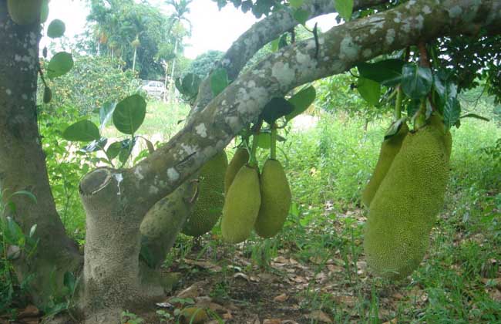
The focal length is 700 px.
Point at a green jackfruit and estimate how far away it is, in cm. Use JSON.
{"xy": [407, 204], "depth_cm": 218.5}
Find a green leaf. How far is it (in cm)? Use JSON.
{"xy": [382, 71], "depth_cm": 222.3}
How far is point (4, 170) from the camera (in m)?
2.36
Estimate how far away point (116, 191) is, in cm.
224.8
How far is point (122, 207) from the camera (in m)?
2.25
